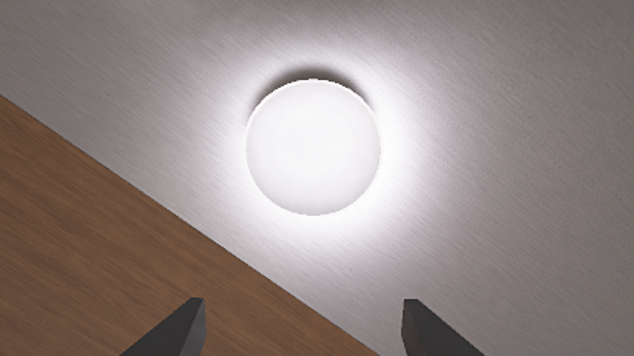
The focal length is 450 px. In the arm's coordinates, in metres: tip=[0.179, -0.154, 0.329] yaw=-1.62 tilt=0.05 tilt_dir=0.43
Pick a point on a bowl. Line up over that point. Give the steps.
Bowl: pixel (313, 148)
Going straight down, the gripper lands at: (313, 142)
Gap right in the image ≈ 0.000 m
Gap up in the image ≈ -0.007 m
Image right, in the arm's axes = (cos(yaw), sin(yaw)) = (cos(-1.62), sin(-1.62)) = (-0.049, -0.999)
Image up, in the arm's axes = (-sin(yaw), cos(yaw)) = (0.999, -0.049)
Move = gap right * image right + gap up * image up = 0.000 * (-0.049, -0.999) + (-0.007) * (0.999, -0.049) = (-0.007, 0.000) m
Goal = tip + move = (0.179, -0.154) + (-0.007, 0.000) = (0.172, -0.154) m
Distance to move = sqrt((-0.007)^2 + 0.000^2) = 0.007 m
Lined up before the move (within 0.02 m)? 0.007 < 0.02, so yes
